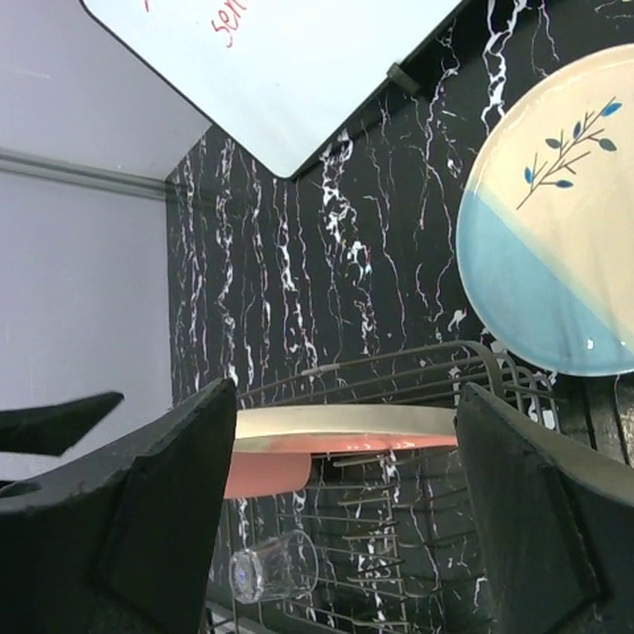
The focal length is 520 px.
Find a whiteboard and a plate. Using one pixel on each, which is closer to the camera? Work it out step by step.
Whiteboard: at (276, 71), depth ≈ 51.5 cm
Plate: at (610, 225), depth ≈ 32.4 cm
Comparison: 32.4 < 51.5
Closer to the camera: plate
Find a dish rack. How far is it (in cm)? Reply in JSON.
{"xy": [387, 521], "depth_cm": 47.9}
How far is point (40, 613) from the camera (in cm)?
6.1
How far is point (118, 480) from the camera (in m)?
0.078
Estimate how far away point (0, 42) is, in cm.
61.4
